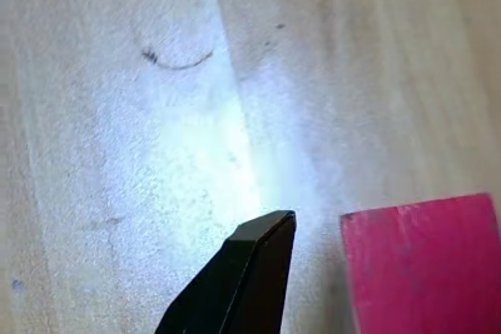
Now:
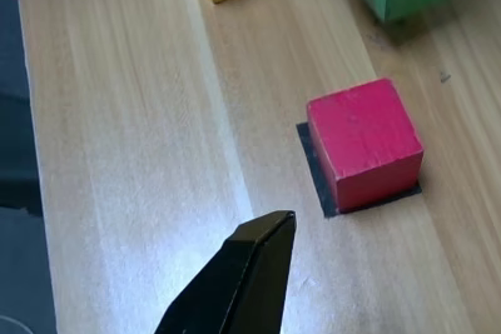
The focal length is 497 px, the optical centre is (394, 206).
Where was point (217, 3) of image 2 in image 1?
out of view
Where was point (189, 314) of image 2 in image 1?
on the gripper
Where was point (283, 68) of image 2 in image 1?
out of view
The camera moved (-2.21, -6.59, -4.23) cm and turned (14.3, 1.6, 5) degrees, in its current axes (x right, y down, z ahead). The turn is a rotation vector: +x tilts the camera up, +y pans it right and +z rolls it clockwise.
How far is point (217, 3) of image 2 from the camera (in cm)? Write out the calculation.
Same point in image 1: out of view, so can't triangulate
Depth by eye ~ 28.1 cm
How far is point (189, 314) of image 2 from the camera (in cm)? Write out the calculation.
Same point in image 1: it moves with the camera, so can't triangulate
Depth by eye ~ 8.3 cm
